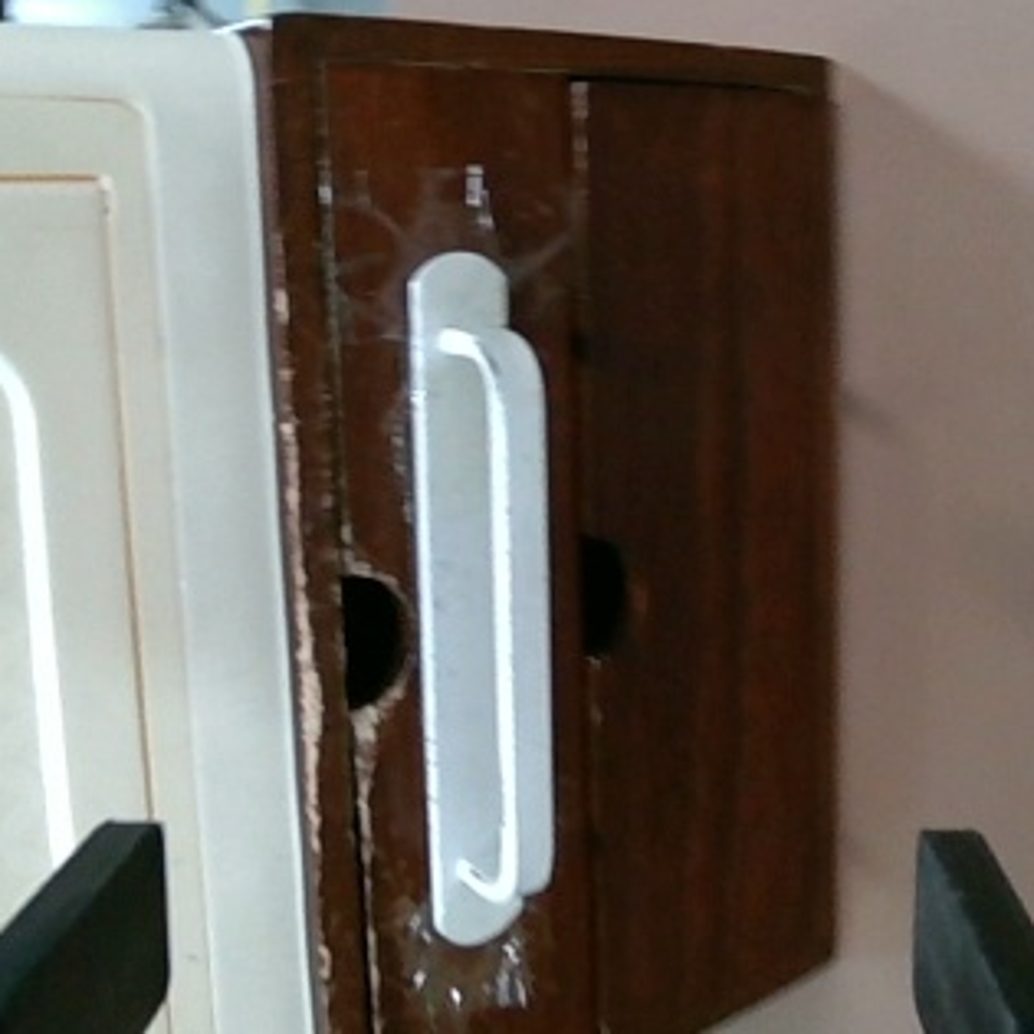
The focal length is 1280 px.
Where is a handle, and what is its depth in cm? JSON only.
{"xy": [480, 539], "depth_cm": 36.3}
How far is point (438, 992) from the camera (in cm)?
39.0
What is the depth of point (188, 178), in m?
0.326
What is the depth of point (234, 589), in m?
0.343
